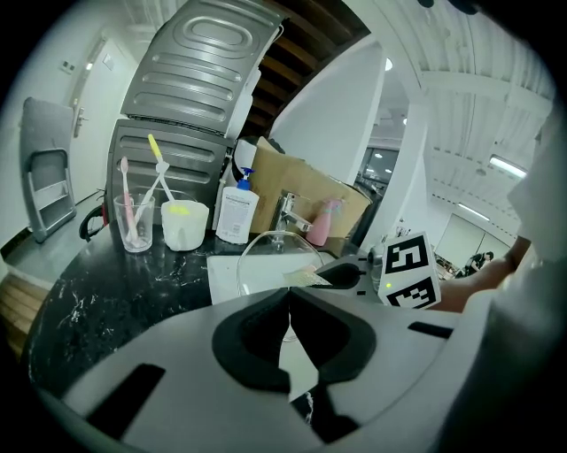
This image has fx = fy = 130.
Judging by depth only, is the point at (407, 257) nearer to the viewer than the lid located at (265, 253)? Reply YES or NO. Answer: YES
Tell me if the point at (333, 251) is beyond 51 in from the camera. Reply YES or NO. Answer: NO
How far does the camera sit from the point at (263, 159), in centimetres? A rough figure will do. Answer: Around 63 cm
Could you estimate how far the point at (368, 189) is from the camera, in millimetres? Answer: Around 1245 mm
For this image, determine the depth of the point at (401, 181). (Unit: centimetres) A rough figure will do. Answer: Around 120 cm
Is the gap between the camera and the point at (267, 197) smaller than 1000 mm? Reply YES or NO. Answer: YES
